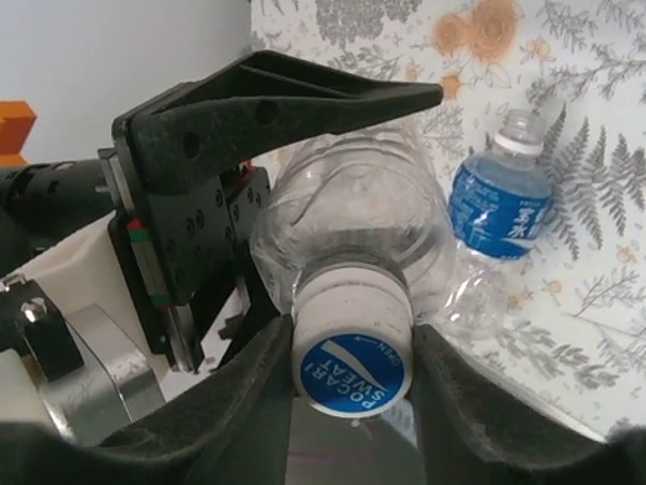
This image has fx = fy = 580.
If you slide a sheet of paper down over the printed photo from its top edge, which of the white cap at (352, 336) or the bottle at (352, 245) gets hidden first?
The bottle

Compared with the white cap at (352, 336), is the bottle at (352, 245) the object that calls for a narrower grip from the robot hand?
No

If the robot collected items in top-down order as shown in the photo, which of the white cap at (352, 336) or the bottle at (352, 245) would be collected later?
The white cap

